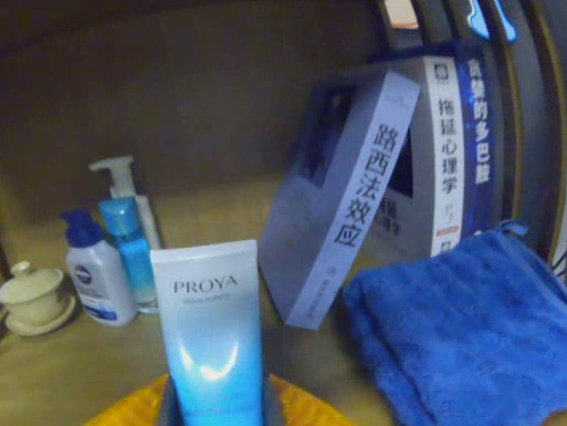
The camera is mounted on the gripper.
Give me the direct distance from the wooden countertop at pixel (35,386) to point (117,342). -> 96 mm
Has point (287,259) got more than 800 mm of space between it and the camera? -> no
closest to cam between the wooden countertop at pixel (35,386) and point (67,283)? -> the wooden countertop at pixel (35,386)
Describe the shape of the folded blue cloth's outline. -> Roughly four-sided, with soft, rounded edges
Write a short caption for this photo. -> Toiletries, books and a blue towel on a shelf
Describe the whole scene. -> A white-to-blue PROYA tube stands in the foreground, with orange gripper parts visible at the bottom edge. Behind it on a wooden surface are a small lidded cup on a saucer and several bottles to the left, and thick books with Chinese titles leaning to the right. A folded blue cloth lies at the lower right.
how much further back is the saucer at pixel (44,323) compared to the blue-to-white plastic squeeze tube at pixel (212,364) -> 191 mm
